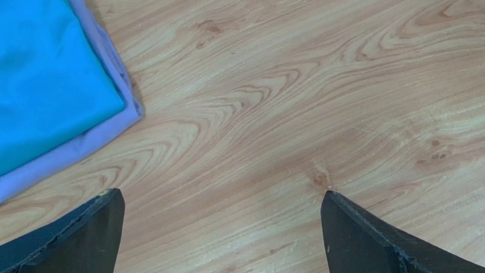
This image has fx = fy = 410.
How far are the gripper fingertips from the lilac t-shirt @ (103, 49)?
The lilac t-shirt @ (103, 49) sits 29.1 centimeters from the gripper's fingertips.
